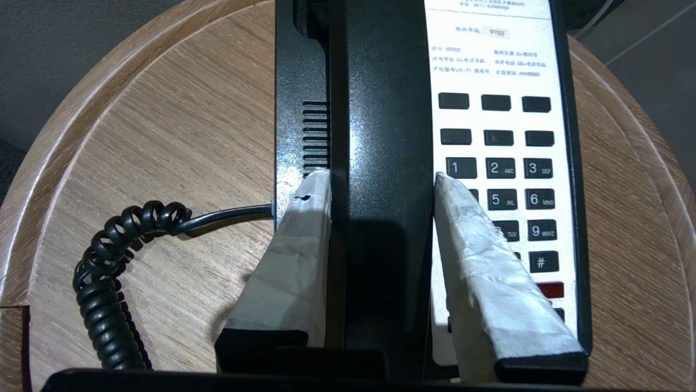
Prompt: Report the depth value at the keys at (x=497, y=169). Give it in m.
Response: approximately 0.170m

Prompt: How far is the keys at (x=497, y=169) away from the spot at (x=483, y=92)? Give it in m.
Response: approximately 0.038m

Prompt: How far away from the viewer does the spot at (x=669, y=190) sit? Give it in m.
Response: approximately 0.239m

Prompt: I want the one farther from the camera, the spot at (x=345, y=310) or the spot at (x=142, y=204).
Response: the spot at (x=142, y=204)

Prompt: distance camera the spot at (x=151, y=267)
Give it in m.
Response: approximately 0.178m

